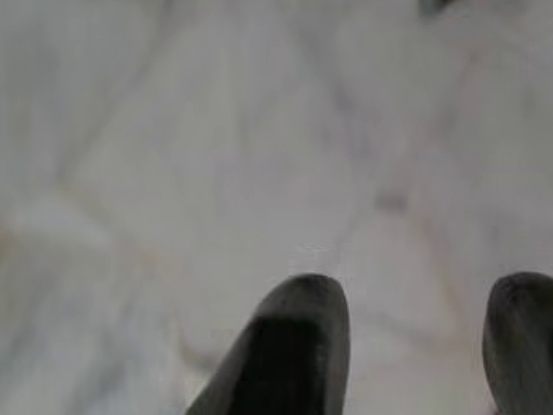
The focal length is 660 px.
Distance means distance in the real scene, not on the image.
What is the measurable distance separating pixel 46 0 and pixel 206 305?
18.50 inches

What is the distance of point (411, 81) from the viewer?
30.69 inches

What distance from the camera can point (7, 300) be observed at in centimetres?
85.1

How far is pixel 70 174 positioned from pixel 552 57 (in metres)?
0.606

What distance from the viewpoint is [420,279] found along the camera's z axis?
2.217 ft

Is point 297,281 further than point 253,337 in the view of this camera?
Yes

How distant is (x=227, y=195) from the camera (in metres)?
0.806

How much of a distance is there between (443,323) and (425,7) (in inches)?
15.57

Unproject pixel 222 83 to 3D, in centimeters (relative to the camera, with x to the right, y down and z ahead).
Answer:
(-6.4, -15.3, 84.7)

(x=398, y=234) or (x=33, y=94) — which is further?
(x=33, y=94)

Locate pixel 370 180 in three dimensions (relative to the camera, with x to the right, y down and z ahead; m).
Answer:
(0.107, -0.030, 0.744)

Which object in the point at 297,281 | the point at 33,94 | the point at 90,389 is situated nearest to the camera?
the point at 297,281

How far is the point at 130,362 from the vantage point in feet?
2.520

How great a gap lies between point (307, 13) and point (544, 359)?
2.675 feet

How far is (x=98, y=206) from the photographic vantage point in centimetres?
85.1

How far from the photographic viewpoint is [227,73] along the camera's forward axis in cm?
84.8

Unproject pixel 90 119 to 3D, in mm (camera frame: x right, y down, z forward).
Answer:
(-231, -110, 880)

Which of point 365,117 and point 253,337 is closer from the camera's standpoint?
point 253,337

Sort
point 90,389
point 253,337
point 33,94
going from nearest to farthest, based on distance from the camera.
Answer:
point 253,337 < point 90,389 < point 33,94

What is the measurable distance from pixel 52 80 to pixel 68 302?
290 mm

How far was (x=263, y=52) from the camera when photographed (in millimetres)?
844

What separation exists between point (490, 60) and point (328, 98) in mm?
198

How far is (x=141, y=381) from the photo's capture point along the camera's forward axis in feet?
2.477
